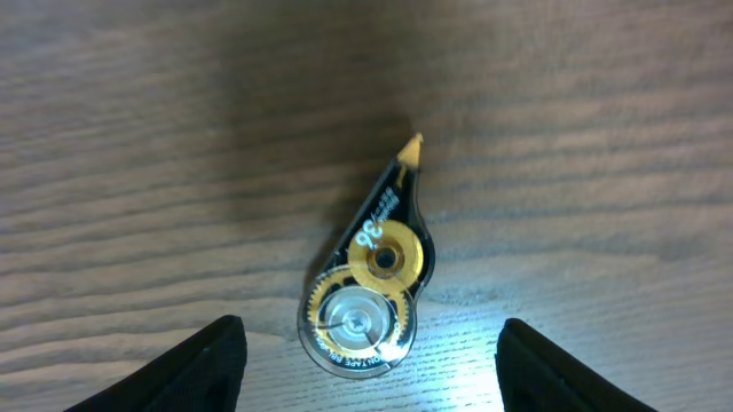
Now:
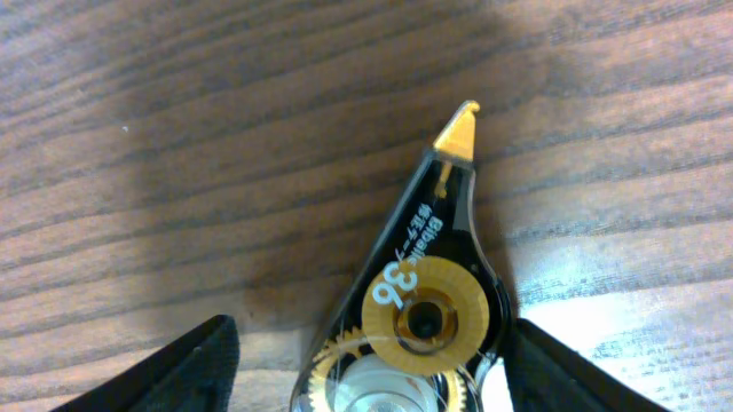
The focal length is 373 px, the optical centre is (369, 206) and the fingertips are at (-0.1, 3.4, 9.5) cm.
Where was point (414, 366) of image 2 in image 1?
[377, 287]
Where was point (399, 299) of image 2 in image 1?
[371, 243]
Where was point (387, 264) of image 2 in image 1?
[366, 221]
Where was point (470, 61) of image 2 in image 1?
[420, 113]
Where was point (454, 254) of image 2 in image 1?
[404, 219]
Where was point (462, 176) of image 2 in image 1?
[411, 176]
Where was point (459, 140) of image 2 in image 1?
[411, 155]
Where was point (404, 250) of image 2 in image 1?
[376, 213]
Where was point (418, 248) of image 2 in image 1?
[384, 213]
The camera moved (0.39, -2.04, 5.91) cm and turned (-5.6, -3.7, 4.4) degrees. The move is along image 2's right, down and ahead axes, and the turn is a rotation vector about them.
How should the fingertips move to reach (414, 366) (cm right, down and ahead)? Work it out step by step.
Match in image 1: (377, 287)
Lens distortion: small
Corrected for the turn = (377, 287) rotated by (5.6, 3.7, -4.4) degrees = (406, 248)
Shift in y = 248 - 366 = -118 px
Pixels from centre = 248 - 206 = 42 px
Depth = (focal length · move down - pixels from centre · move ahead) / shift = (373 · (-2.04) - 42 · 5.91) / (-118) = (-760.92 - 248.22) / (-118) = -1009.14 / (-118) = 8.6 cm
Right of the camera = (x - centre x) · depth / focal length = (414 - 369) · 8.6 / 373 = 1.0 cm
Down from the camera = (y - centre y) · depth / focal length = (366 - 206) · 8.6 / 373 = 3.7 cm
From the fingertips = (right, down, depth) - fingertips = (1.0, 3.7, 8.6) - (-0.1, 3.4, 9.5) = (1.1, 0.3, -0.9) cm
Would the fingertips close on that exact spot? yes
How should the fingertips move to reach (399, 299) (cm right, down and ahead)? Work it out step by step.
Match in image 1: (371, 243)
Lens distortion: small
Corrected for the turn = (371, 243) rotated by (5.6, 3.7, -4.4) degrees = (396, 205)
Shift in y = 205 - 299 = -94 px
Pixels from centre = 205 - 206 = -1 px
Depth = (focal length · move down - pixels from centre · move ahead) / shift = (373 · (-2.04) - (-1) · 5.91) / (-94) = (-760.92 - (-5.91)) / (-94) = -755.01 / (-94) = 8.0 cm
Right of the camera = (x - centre x) · depth / focal length = (399 - 369) · 8.0 / 373 = 0.6 cm
Down from the camera = (y - centre y) · depth / focal length = (299 - 206) · 8.0 / 373 = 2.0 cm
From the fingertips = (right, down, depth) - fingertips = (0.6, 2.0, 8.0) - (-0.1, 3.4, 9.5) = (0.7, -1.4, -1.5) cm
Would the fingertips close on that exact spot? no
